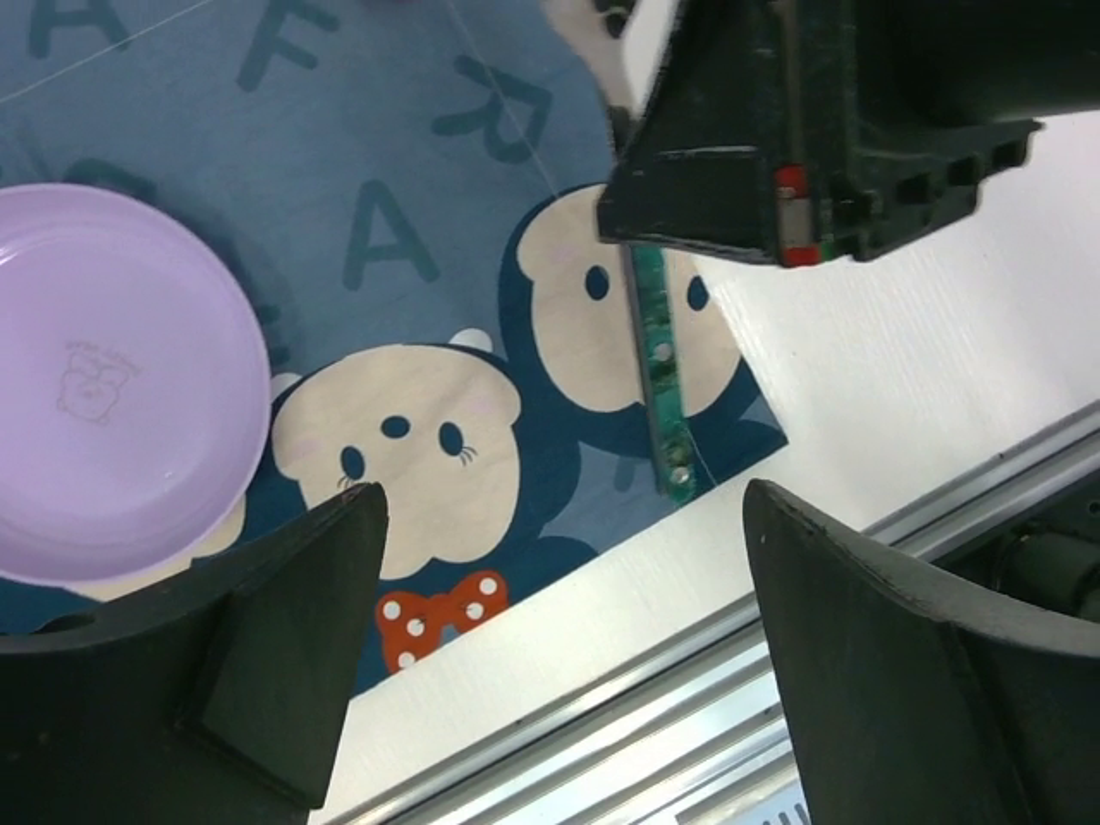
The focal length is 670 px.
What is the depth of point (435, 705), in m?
0.385
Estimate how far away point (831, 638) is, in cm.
10.0
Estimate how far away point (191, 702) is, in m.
0.073
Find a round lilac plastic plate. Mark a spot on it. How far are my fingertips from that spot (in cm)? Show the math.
Where the fingertips would meet: pixel (563, 500), depth: about 14.9 cm
Round lilac plastic plate: pixel (134, 377), depth: about 35.2 cm
Forward = object depth - fingertip depth = 35.2 - 14.9 = 20.3 cm
Right of the fingertips: about -22.5 cm
Down from the fingertips: about -3.8 cm
Total distance = sqrt(forward^2 + right^2 + down^2) = sqrt(20.3^2 + (-22.5)^2 + (-3.8)^2) = 30.5 cm
